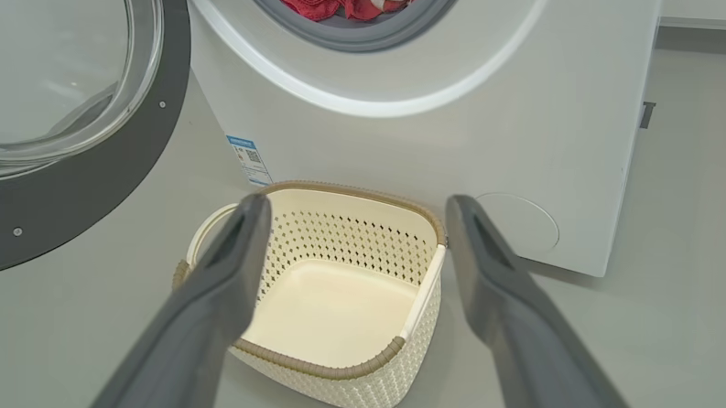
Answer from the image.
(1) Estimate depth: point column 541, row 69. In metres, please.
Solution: Approximately 0.397 m.
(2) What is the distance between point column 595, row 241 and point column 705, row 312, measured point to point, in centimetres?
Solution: Approximately 14.1 cm.
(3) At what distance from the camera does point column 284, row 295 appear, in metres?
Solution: Approximately 0.616 m.
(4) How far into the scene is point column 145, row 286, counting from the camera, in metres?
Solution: Approximately 0.691 m.
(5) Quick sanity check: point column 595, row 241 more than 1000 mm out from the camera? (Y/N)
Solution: N.
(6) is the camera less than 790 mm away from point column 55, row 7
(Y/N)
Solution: Y.
